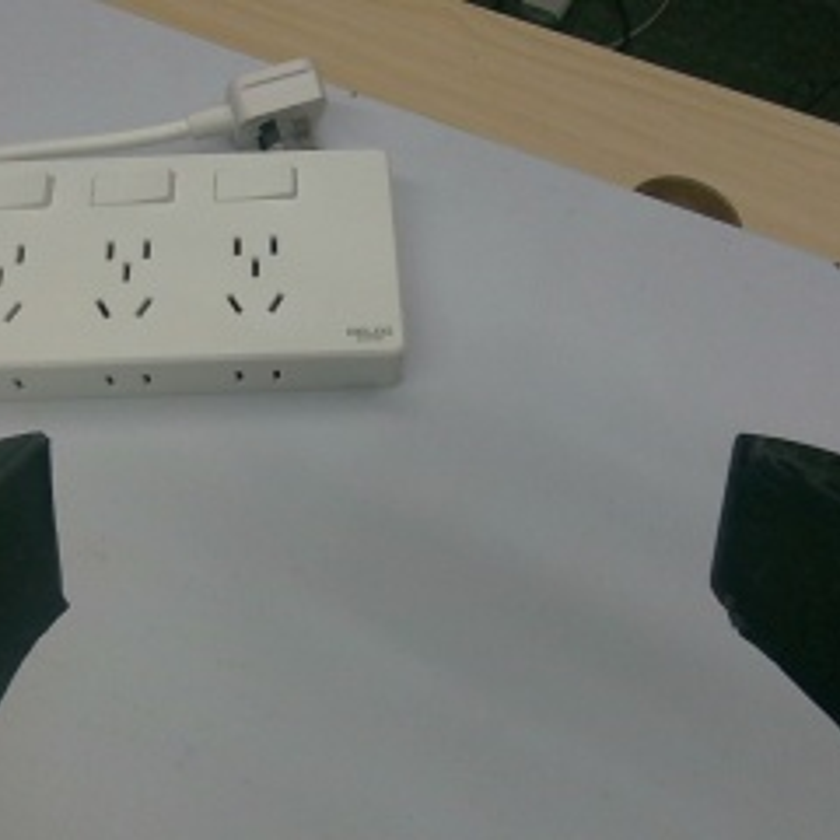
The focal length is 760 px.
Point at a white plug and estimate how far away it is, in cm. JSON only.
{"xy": [274, 96], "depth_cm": 27.7}
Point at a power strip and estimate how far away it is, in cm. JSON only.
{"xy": [131, 274], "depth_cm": 25.6}
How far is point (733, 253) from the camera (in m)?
0.283
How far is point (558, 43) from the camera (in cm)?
36.0
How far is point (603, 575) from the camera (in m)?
0.236
